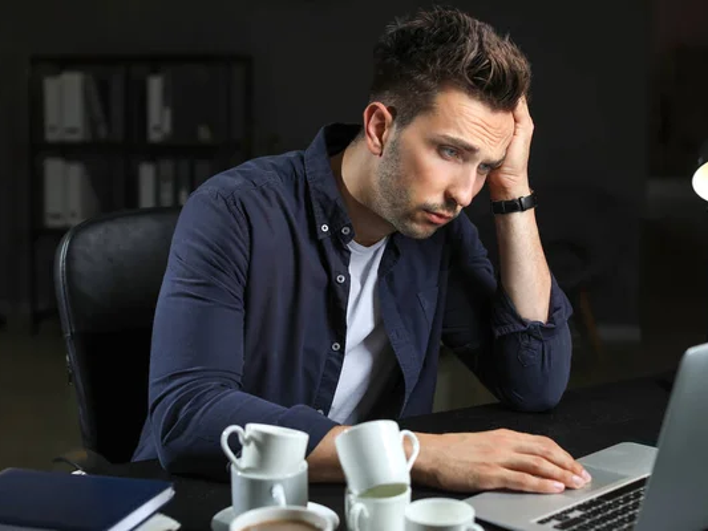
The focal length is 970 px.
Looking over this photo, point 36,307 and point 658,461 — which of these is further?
point 36,307

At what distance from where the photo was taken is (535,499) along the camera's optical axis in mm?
1035

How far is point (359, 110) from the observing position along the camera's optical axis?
13.6ft

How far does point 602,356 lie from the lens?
4.22 meters

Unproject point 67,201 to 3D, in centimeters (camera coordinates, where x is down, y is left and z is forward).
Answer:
(-29, 130, 437)

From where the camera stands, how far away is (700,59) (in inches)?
159

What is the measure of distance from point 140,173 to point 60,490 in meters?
3.38

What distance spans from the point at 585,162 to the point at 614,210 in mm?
260

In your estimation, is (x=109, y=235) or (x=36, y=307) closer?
(x=109, y=235)

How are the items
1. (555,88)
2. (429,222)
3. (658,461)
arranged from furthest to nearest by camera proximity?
(555,88) → (429,222) → (658,461)

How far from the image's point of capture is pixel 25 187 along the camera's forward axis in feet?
14.9

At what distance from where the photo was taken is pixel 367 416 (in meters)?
1.60

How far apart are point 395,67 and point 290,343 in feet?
1.48

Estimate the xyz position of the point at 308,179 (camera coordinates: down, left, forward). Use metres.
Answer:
(-0.14, 0.07, 1.53)

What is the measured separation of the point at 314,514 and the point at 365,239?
0.78m

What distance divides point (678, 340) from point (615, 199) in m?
0.67

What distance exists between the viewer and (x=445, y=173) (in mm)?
1416

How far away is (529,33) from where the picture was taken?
4.10 metres

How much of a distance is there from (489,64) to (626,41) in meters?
2.93

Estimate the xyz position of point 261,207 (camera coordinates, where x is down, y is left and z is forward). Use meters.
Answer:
(-0.09, 0.14, 1.45)

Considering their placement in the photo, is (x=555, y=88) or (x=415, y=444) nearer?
(x=415, y=444)

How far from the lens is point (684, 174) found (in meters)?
4.17

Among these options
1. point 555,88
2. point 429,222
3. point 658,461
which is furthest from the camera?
point 555,88
